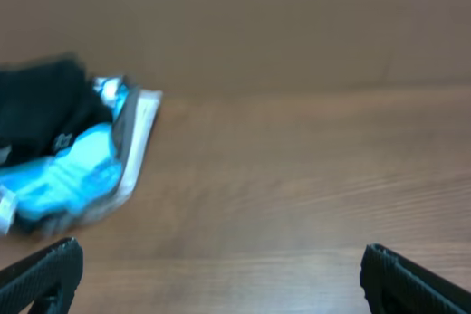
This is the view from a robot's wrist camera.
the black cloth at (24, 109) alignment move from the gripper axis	Left: 25.4 centimeters, down: 4.3 centimeters
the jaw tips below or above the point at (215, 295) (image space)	Above
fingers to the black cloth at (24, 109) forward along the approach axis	28.6 centimeters
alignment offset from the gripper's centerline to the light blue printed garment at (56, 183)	Left: 20.8 centimeters, down: 12.2 centimeters
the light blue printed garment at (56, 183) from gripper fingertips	33.8 centimeters
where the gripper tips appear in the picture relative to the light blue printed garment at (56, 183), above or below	Below
